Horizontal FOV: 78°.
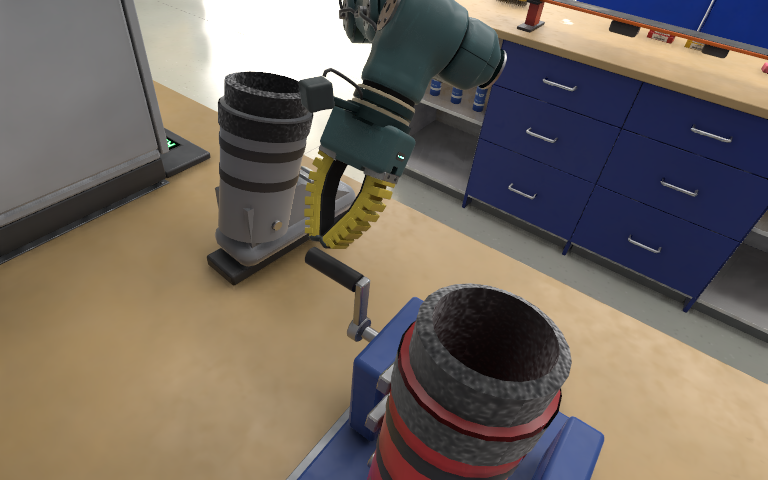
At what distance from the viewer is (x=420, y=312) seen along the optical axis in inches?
13.52

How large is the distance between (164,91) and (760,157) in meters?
1.889

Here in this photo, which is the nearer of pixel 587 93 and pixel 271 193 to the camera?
pixel 271 193

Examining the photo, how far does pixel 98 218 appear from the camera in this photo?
85.4cm

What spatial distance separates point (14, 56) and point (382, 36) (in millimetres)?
556

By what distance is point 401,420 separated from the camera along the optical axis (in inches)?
13.41

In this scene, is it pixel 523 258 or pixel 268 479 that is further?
pixel 523 258

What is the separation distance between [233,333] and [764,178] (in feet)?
6.004

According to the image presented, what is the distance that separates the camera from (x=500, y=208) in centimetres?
234.0

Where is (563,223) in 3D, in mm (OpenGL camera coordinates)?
(821, 75, -2178)

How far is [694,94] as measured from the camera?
162.2 centimetres

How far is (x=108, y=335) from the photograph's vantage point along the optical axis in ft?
2.207

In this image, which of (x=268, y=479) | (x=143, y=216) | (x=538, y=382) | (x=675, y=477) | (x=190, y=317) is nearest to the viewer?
(x=538, y=382)

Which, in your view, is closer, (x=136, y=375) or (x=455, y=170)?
(x=136, y=375)

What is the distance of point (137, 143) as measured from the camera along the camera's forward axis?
2.850ft

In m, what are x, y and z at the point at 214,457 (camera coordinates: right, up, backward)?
(-0.200, -0.256, -0.561)

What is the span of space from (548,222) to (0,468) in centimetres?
209.7

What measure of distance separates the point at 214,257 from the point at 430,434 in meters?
0.564

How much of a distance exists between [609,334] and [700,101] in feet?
4.260

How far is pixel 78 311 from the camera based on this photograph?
699mm

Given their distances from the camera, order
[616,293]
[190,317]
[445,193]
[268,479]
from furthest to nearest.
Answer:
[445,193], [616,293], [190,317], [268,479]

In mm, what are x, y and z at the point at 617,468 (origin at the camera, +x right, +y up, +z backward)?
(292, -285, -595)

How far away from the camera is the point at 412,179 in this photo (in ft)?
8.715
